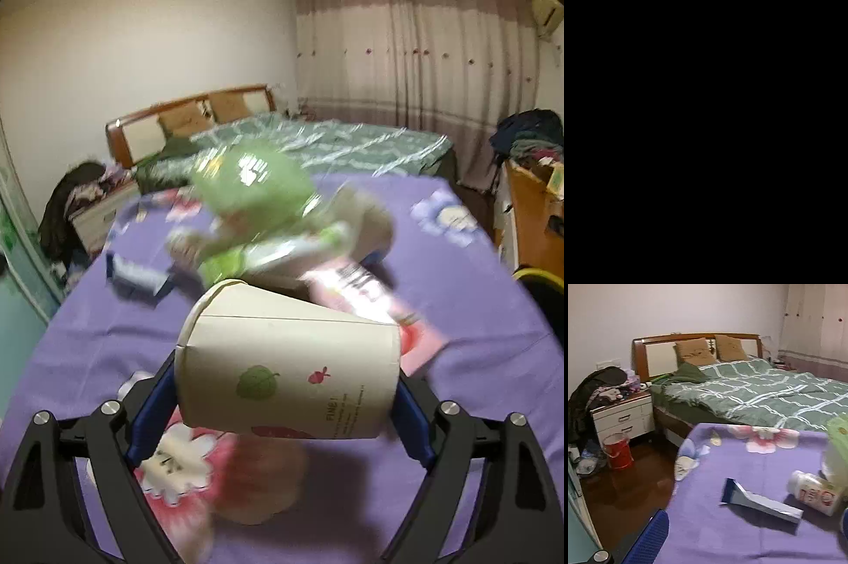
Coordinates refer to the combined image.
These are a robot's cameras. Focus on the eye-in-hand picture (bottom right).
distance camera the white nightstand @ x=622, y=420
I need it in m. Answer in JSON. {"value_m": 1.80}
depth from camera for the red bucket @ x=616, y=450
I need it in m. Answer in JSON. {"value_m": 1.62}
Compute the depth of the flattened blue-and-white pack @ x=760, y=501 in camera coordinates. I need it in m. Answer in JSON. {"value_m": 0.28}
Let me know the depth of the point at x=656, y=494. I need it in m. Answer in JSON. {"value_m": 1.42}
Which has the larger distance to the camera, the red label @ x=816, y=490 or the green quilt @ x=772, y=393? Answer in JSON. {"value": "green quilt"}
How far would I have to move to get from the red label @ x=816, y=490 to the green quilt @ x=772, y=393 in a straight line, in m? Answer in JSON. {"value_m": 1.27}
Tell me the distance from the camera to the point at x=636, y=537. I need it in m. Answer in JSON. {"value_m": 0.08}
